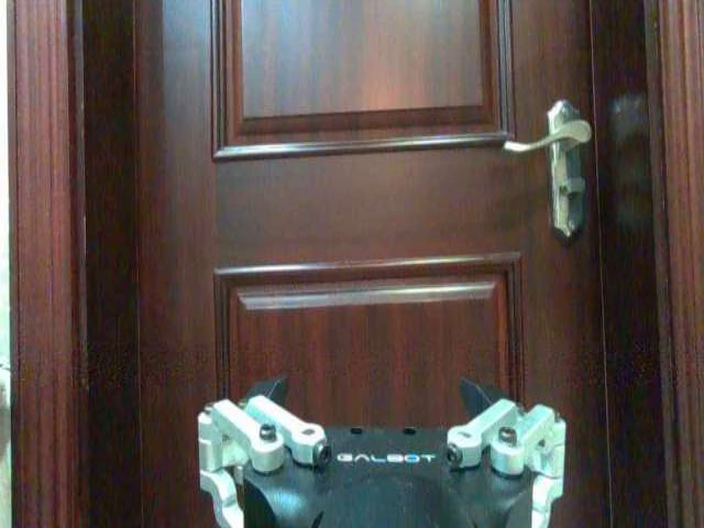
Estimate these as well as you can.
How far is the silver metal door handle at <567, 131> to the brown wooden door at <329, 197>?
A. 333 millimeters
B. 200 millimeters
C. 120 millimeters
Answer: A
